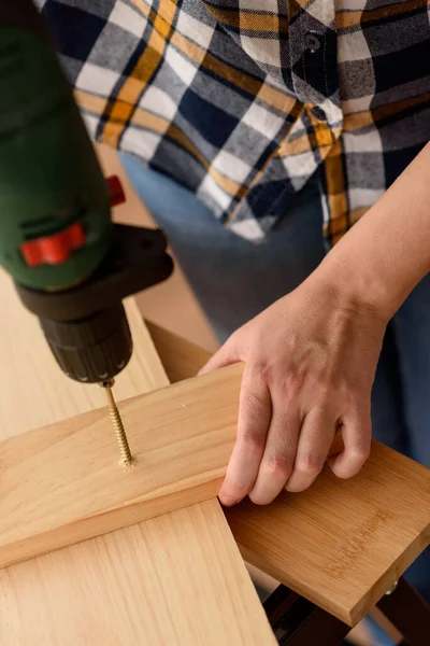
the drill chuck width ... 4.2 cm
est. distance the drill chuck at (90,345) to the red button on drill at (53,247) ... 7.3 cm
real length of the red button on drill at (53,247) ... 3.0 cm
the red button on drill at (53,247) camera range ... 55.8 cm
